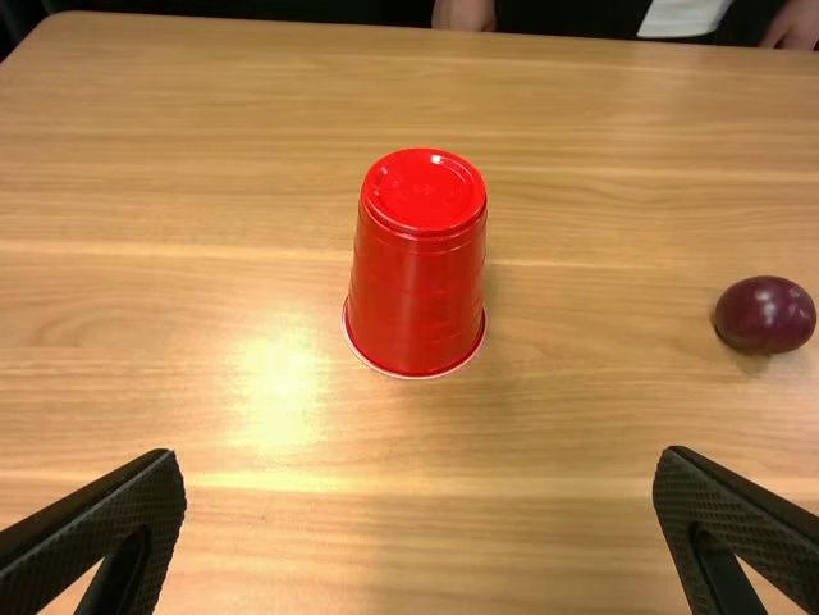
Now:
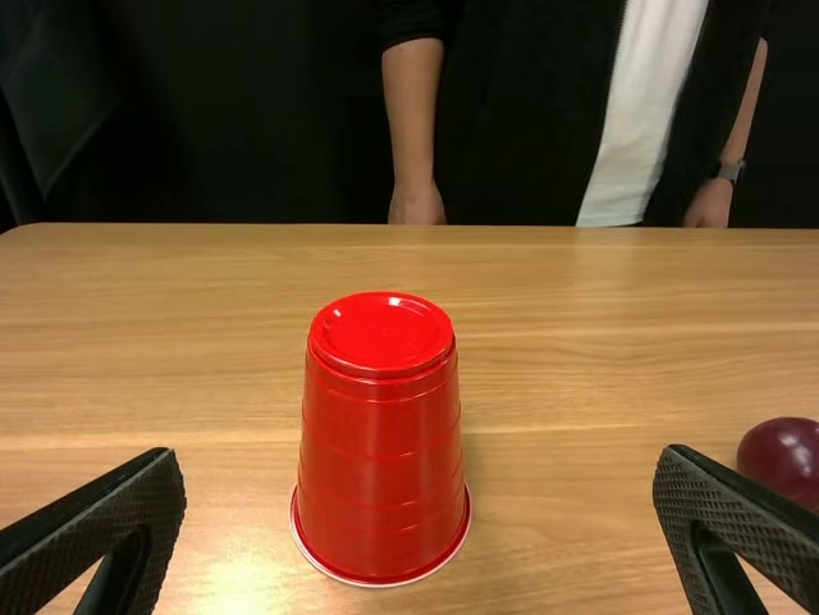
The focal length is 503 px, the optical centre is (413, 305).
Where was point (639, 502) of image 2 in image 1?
[624, 333]
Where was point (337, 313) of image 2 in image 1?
[384, 170]
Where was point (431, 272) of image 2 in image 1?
[473, 92]
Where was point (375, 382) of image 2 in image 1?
[416, 238]
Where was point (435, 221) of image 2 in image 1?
[484, 24]
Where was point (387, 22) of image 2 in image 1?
out of view
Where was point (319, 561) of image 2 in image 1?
[365, 358]
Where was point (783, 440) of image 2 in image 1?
[758, 296]
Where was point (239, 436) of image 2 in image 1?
[297, 253]
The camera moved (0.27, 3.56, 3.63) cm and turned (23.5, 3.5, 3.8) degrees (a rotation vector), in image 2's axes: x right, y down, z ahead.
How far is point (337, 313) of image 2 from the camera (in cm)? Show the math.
Match in image 1: (384, 170)
Lens distortion: small
Without the rotation = (384, 170) rotated by (-23.5, -3.5, -3.8) degrees = (352, 383)
Shift in y = 383 − 313 = 70 px
Pixels from centre = 383 − 305 = 78 px
Depth = (focal length × move down − pixels from centre × move ahead) / shift = (503 × 3.56 − 78 × 3.63) / 70 = (1790.68 − 283.14) / 70 = 1507.54 / 70 = 21.5 cm
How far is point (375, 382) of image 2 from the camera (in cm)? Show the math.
Match in image 1: (416, 238)
Lens distortion: small
Without the rotation = (416, 238) rotated by (-23.5, -3.5, -3.8) degrees = (387, 449)
Shift in y = 449 − 382 = 67 px
Pixels from centre = 449 − 305 = 144 px
Depth = (focal length × move down − pixels from centre × move ahead) / shift = (503 × 3.56 − 144 × 3.63) / 67 = (1790.68 − 522.72) / 67 = 1267.96 / 67 = 18.9 cm
